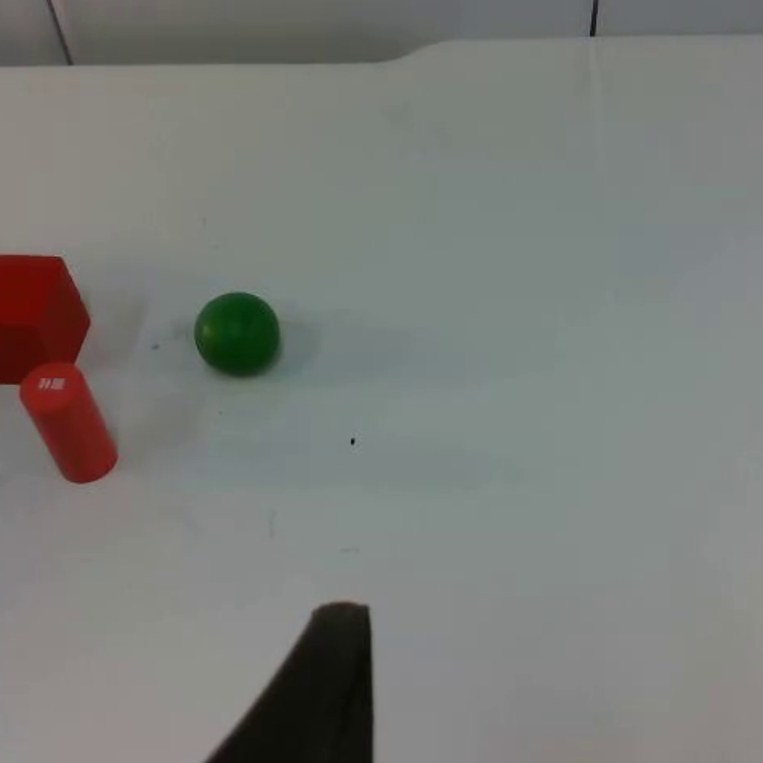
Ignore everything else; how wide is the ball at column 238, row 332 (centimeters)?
4 cm
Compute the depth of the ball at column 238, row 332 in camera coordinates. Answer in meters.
0.50 m
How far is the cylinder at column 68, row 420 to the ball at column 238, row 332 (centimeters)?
10 cm
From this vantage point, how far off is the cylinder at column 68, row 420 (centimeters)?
44 cm
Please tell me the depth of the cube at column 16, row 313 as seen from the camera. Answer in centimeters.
49 cm
